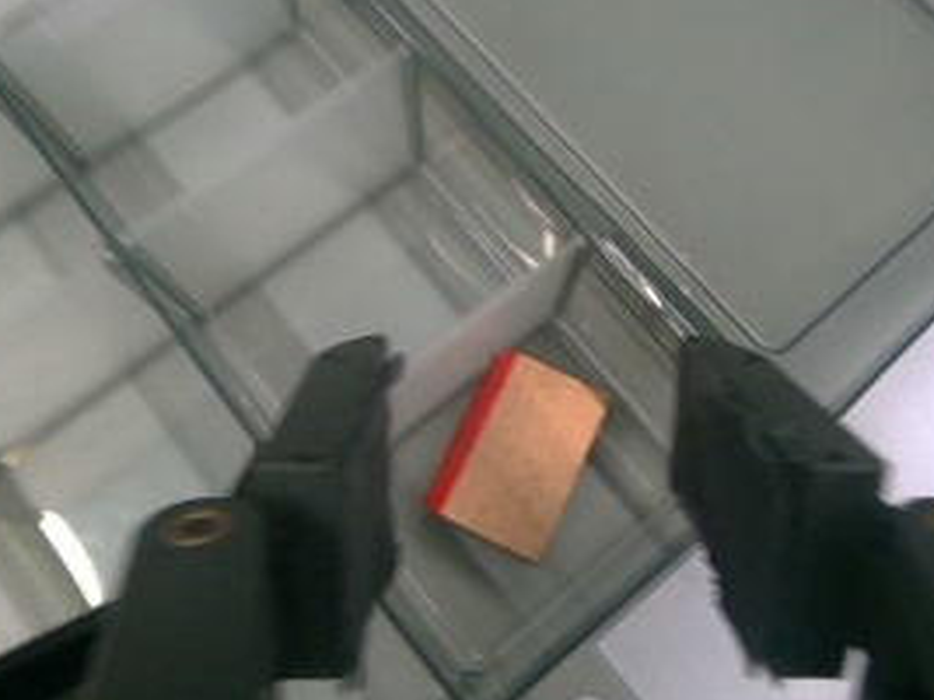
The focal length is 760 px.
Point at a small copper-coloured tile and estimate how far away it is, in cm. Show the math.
Location: (522, 453)
Edges: (479, 538), (553, 364)
Size in the image = √((553 − 479)² + (538 − 364)²) = 189 px
Actual size ≈ 3.6 cm
Depth = focal length × actual size ÷ size in the image = 760 × 3.6 ÷ 189 = 14.5 cm
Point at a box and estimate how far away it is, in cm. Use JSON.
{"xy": [257, 190], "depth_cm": 14.2}
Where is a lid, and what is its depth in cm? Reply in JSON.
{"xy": [708, 120], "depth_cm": 17.8}
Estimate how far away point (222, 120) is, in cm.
18.1
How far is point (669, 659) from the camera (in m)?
0.152
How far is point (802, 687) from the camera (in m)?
0.151
